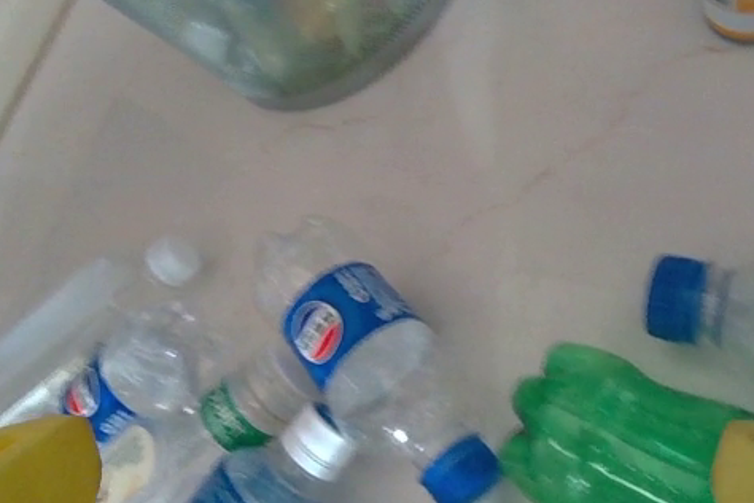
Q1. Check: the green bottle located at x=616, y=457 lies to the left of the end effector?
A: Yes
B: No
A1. B

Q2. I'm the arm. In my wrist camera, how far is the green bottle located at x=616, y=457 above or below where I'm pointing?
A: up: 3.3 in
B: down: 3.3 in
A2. B

